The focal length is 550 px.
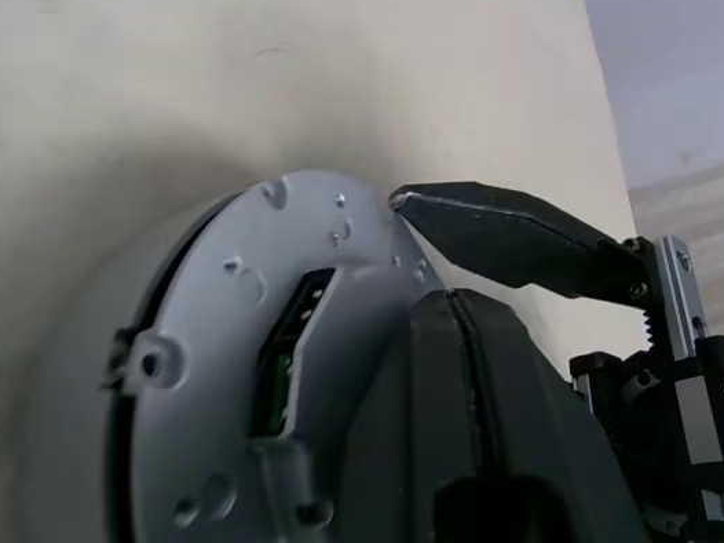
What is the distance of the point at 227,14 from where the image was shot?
0.443ft

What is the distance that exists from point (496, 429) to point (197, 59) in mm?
106

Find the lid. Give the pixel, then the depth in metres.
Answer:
[223,379], 0.074 metres

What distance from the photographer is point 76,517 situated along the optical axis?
0.231ft

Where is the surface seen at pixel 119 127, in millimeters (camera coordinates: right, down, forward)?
(-47, -28, 106)

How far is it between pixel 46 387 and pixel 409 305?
0.062 metres

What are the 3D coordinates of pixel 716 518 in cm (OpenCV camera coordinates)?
(7.5, 5.3, 11.1)

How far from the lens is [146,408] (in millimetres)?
67

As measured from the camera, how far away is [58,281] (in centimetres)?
9.4

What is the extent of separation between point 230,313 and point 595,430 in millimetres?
50

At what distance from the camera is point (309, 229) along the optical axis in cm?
9.6

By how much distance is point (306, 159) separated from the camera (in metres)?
0.147

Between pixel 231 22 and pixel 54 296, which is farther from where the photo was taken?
pixel 231 22

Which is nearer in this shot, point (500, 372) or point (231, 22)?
point (500, 372)

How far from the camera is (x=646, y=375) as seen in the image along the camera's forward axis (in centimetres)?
13.7

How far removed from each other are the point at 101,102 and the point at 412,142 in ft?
0.373

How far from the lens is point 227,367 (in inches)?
2.96

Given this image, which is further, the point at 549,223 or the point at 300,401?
the point at 549,223
